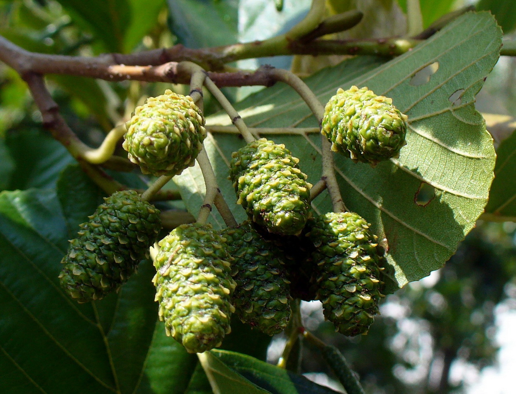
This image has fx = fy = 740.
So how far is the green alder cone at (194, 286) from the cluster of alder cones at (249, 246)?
About 0.015 m.
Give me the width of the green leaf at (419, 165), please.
Around 0.061 m, I'd say.
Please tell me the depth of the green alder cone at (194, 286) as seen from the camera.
About 0.117 m from the camera.
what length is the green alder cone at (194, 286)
About 0.021 m.
